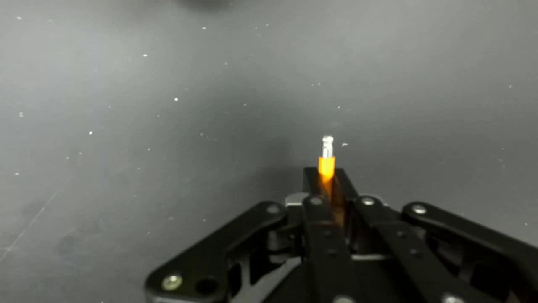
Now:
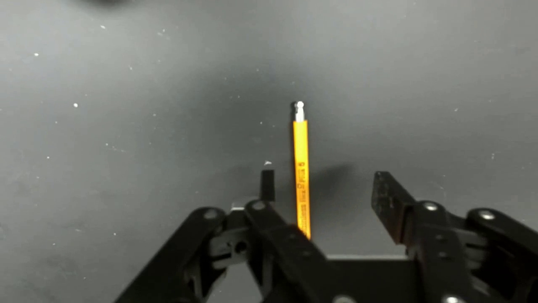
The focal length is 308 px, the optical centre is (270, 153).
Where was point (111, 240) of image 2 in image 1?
[201, 227]
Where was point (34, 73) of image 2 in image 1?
[142, 72]
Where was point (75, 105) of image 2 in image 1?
[176, 99]
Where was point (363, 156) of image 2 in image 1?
[431, 136]
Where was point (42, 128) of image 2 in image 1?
[145, 122]
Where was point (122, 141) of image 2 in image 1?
[216, 131]
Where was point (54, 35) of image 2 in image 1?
[161, 37]
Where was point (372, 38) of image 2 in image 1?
[436, 28]
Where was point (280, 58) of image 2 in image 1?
[356, 49]
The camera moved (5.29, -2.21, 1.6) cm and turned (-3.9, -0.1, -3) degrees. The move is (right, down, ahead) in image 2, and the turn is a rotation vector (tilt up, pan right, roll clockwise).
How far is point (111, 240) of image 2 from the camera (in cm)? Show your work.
Match in image 1: (201, 227)
Lens distortion: small
With the camera's turn undone = (201, 227) rotated by (3.9, 0.1, 3) degrees = (199, 202)
Shift in x = 199 - 111 = 88 px
Pixels from centre = 199 - 270 = -71 px
Depth = (focal length * move right - pixels from centre * move ahead) / shift = (308 * 5.29 - (-71) * 1.6) / 88 = (1629.32 - (-113.6)) / 88 = 1742.92 / 88 = 19.8 cm
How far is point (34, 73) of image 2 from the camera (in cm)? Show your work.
Match in image 1: (142, 72)
Lens distortion: small
With the camera's turn undone = (142, 72) rotated by (3.9, 0.1, 3) degrees = (145, 42)
Shift in x = 145 - 34 = 111 px
Pixels from centre = 145 - 270 = -125 px
Depth = (focal length * move right - pixels from centre * move ahead) / shift = (308 * 5.29 - (-125) * 1.6) / 111 = (1629.32 - (-200)) / 111 = 1829.32 / 111 = 16.5 cm
